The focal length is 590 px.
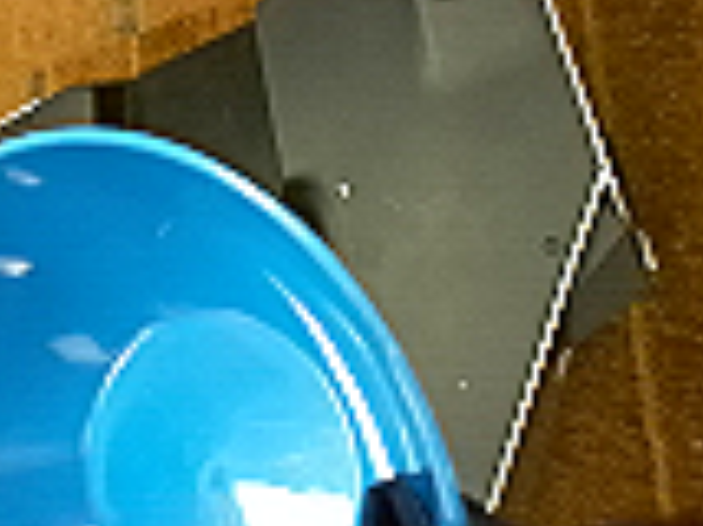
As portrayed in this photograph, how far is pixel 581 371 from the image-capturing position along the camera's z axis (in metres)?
0.660

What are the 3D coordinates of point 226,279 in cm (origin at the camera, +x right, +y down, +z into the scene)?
(-3.5, 0.5, 16.6)

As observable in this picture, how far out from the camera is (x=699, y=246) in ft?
2.056

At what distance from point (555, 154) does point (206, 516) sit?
323 millimetres

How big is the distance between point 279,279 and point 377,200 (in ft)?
0.977

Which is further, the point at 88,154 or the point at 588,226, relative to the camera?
the point at 588,226

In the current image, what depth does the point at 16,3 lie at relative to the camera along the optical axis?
974 millimetres

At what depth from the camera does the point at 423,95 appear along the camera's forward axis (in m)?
0.440

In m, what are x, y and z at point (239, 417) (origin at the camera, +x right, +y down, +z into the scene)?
(-0.033, 0.045, 0.173)

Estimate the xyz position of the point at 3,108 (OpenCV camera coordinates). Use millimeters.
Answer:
(-596, -265, 978)

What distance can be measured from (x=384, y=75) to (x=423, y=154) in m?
0.072

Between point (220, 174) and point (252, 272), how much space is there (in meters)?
0.031

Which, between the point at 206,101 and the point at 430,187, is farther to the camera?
the point at 206,101

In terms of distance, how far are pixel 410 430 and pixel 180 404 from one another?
8.4cm

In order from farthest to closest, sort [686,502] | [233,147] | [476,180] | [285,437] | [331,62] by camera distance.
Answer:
[686,502] > [233,147] > [331,62] > [476,180] > [285,437]

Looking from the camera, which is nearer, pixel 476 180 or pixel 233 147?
pixel 476 180

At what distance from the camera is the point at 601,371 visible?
654 millimetres

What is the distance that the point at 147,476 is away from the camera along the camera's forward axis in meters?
0.181

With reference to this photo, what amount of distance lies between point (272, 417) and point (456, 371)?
0.840 feet

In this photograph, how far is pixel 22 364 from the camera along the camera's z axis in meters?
0.179

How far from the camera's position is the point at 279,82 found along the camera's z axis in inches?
19.27

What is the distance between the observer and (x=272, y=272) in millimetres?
155

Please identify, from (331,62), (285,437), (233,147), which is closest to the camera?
(285,437)
